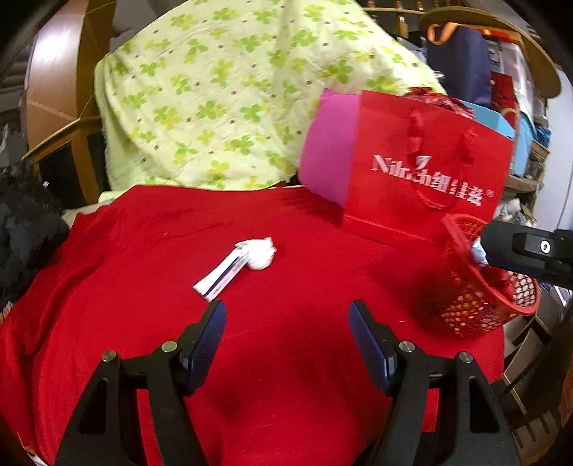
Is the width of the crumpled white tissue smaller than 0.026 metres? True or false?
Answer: false
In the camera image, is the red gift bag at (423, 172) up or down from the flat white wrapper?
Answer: up
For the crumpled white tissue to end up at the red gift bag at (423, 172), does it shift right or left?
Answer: right
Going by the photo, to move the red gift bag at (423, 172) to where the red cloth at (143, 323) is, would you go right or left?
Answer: left
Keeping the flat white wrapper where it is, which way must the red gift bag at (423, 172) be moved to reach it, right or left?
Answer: left
